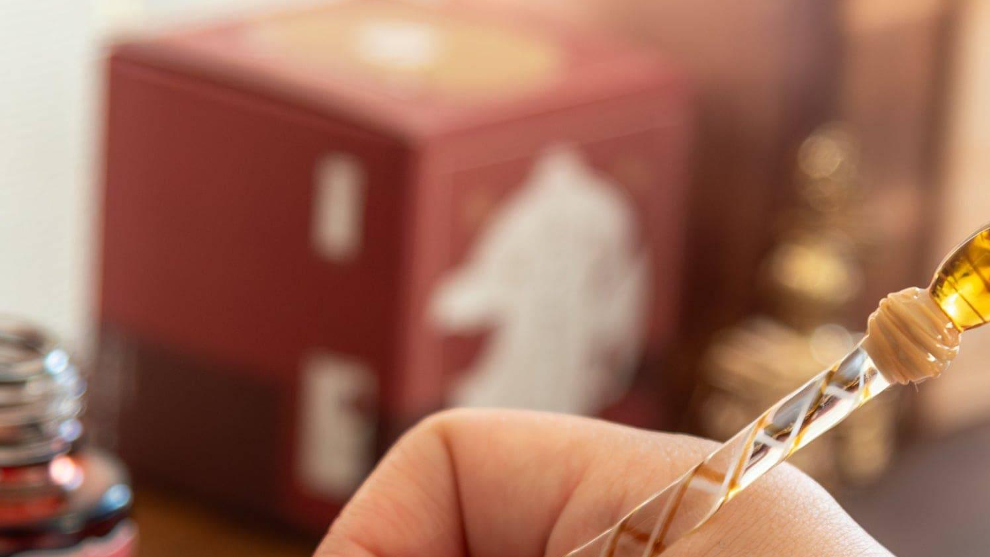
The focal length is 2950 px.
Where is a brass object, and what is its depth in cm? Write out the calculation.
Pixel: (803, 321)
Opposite edges: (795, 464), (819, 128)
Apparent span = sqrt((819 - 795)^2 + (464 - 128)^2) = 337 px
True span: about 6.2 cm
Distance = focal length * true span / apparent span = 2950 * 6.2 / 337 = 54.3 cm
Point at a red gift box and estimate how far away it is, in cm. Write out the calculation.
Pixel: (377, 236)
Opposite edges: (99, 319), (687, 141)
Apparent span = sqrt((687 - 99)^2 + (319 - 141)^2) = 614 px
True span: about 10.5 cm
Distance = focal length * true span / apparent span = 2950 * 10.5 / 614 = 50.4 cm
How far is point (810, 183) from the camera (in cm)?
53.5
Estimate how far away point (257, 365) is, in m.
0.504
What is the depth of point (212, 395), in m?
0.513
